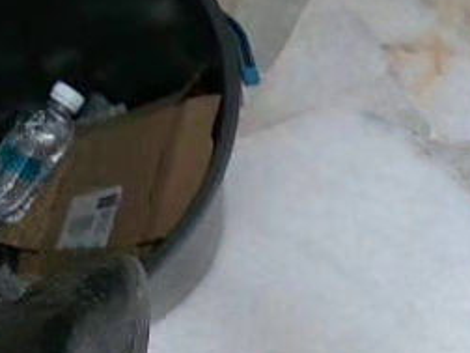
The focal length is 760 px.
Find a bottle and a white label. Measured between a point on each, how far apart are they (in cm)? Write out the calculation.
Bottle: pixel (6, 187), depth ≈ 67.3 cm
White label: pixel (92, 211), depth ≈ 59.1 cm
Gap in the image plane ≈ 9.9 cm
Depth gap = 67.3 - 59.1 = 8.2 cm
Straight-line distance = √(gap in the image plane² + depth gap²) = √(9.9² + 8.2²) = 12.9 cm
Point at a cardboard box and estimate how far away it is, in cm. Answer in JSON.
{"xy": [129, 174], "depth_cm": 56.7}
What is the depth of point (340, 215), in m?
0.723
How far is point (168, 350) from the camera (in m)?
0.698
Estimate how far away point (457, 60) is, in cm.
75.3
